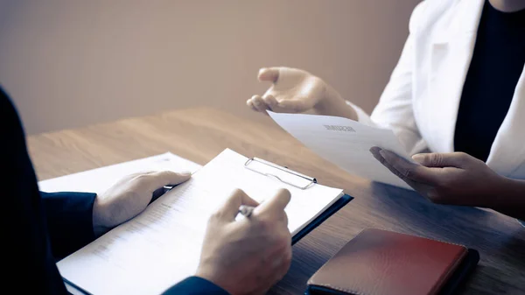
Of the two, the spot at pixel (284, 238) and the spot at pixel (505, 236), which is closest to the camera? spot at pixel (284, 238)
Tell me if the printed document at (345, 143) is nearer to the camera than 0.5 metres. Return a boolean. false
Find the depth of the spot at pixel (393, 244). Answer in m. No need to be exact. 0.85
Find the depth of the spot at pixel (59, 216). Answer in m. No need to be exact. 0.90
